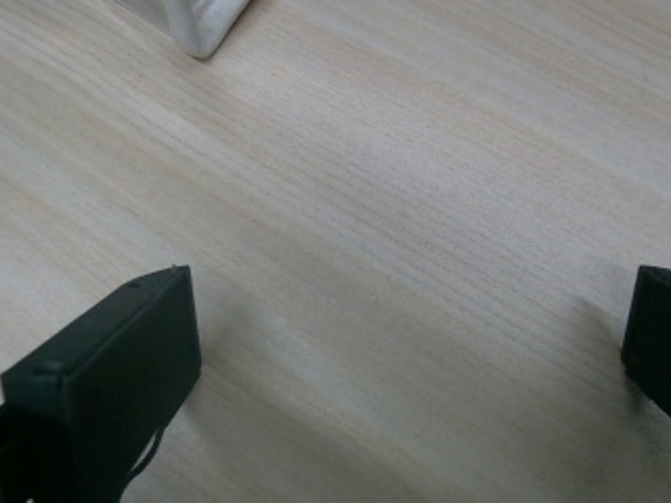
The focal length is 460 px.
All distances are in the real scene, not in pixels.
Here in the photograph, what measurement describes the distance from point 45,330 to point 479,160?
107 mm

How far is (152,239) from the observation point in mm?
110

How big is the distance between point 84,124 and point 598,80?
13.5 cm

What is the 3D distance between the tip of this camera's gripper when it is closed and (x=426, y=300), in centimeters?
1.2

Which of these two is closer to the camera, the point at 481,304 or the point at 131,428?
the point at 131,428

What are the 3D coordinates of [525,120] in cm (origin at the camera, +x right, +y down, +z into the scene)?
(4.9, -3.4, 11.3)

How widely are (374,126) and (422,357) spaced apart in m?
0.058

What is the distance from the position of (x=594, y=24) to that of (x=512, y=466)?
118 millimetres

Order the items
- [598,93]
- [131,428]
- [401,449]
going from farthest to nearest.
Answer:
1. [598,93]
2. [401,449]
3. [131,428]

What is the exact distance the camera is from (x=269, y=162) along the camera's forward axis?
115 millimetres

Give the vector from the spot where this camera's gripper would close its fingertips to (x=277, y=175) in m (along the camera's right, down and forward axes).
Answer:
(-0.031, -0.025, 0.002)

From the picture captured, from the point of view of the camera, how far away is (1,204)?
117mm

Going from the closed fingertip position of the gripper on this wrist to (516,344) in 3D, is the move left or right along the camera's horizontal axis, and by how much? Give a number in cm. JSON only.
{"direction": "right", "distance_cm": 2.2}

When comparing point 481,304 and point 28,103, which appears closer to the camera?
point 481,304

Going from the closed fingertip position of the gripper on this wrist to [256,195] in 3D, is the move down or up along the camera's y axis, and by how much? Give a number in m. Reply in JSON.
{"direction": "up", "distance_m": 0.020}

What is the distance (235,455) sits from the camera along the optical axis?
3.69 inches

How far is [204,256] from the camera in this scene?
108mm

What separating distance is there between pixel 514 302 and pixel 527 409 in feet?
0.074

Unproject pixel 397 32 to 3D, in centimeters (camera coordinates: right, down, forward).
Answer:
(1.7, -6.1, 12.5)

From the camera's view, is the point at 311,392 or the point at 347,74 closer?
the point at 311,392

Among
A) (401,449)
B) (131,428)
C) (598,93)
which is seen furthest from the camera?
(598,93)

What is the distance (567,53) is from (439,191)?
56 mm

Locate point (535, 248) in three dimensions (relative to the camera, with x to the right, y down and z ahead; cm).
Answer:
(4.6, -0.1, 10.2)

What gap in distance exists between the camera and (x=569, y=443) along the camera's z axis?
89 mm

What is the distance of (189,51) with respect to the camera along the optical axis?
124 millimetres

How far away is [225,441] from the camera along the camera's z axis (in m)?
0.095

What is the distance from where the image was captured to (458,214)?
4.19 inches
